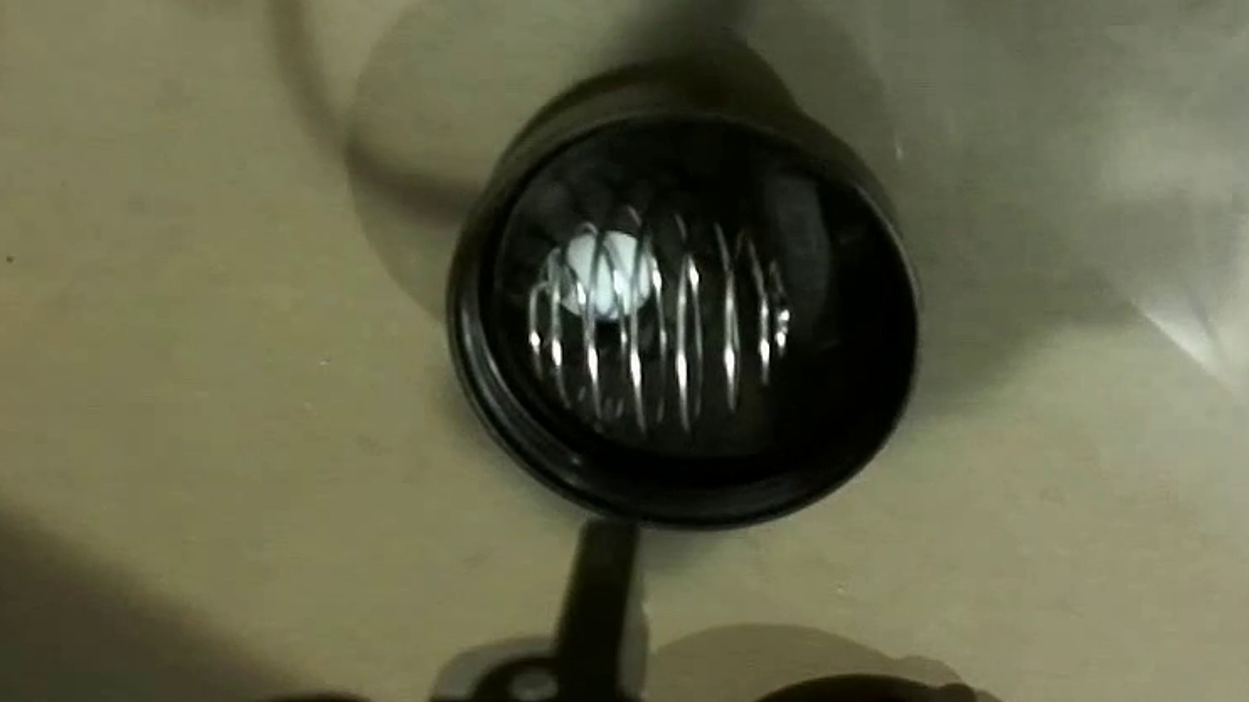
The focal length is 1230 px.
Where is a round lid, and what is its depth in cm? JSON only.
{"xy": [906, 325], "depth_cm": 24.4}
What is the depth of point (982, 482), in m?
0.322
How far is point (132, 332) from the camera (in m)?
0.310
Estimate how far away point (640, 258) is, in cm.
26.6
